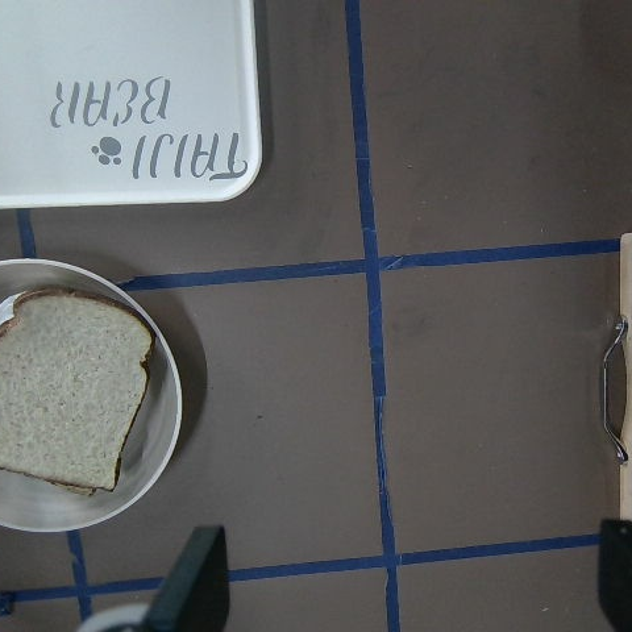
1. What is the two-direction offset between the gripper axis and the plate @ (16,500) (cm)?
left: 27.0 cm and down: 11.1 cm
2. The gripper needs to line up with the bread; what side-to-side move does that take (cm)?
left: 22.0 cm
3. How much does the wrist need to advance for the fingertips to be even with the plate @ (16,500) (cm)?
about 28.0 cm
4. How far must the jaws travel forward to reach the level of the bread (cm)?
about 25.4 cm
